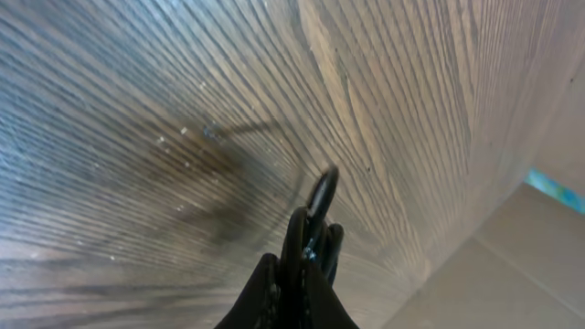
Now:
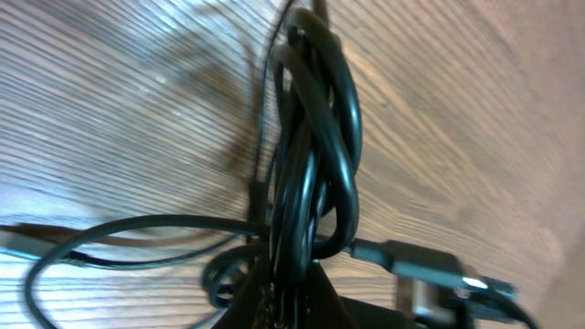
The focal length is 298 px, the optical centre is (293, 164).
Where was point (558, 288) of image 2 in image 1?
[416, 297]
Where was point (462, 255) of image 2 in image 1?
[368, 279]
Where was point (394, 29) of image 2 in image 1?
[404, 110]
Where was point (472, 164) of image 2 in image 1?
[406, 216]
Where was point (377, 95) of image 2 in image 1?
[367, 161]
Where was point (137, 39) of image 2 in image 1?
[174, 88]
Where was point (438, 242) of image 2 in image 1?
[357, 271]
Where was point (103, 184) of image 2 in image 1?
[80, 230]
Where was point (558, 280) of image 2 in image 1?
[419, 292]
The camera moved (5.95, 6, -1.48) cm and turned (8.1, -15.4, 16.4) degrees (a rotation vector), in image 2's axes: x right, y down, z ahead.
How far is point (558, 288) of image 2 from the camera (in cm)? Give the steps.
In image 1: (416, 297)
Lens distortion: small
Corrected for the turn = (416, 297) rotated by (-8.1, 15.4, -16.4) degrees = (591, 318)
Disparity in x = 591 - 558 = 33 px
Pixels from centre = 591 - 293 = 298 px
Depth = (focal length * move right - pixels from centre * move ahead) / disparity = (298 * 5.95 - 298 * (-1.48)) / 33 = (1773.1 - (-441.04)) / 33 = 2214.14 / 33 = 67.1 cm
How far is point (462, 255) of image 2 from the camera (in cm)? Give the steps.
In image 1: (368, 279)
Lens distortion: small
Corrected for the turn = (368, 279) rotated by (-8.1, 15.4, -16.4) degrees = (514, 305)
Disparity in x = 514 - 462 = 52 px
Pixels from centre = 514 - 293 = 221 px
Depth = (focal length * move right - pixels from centre * move ahead) / disparity = (298 * 5.95 - 221 * (-1.48)) / 52 = (1773.1 - (-327.08)) / 52 = 2100.18 / 52 = 40.4 cm
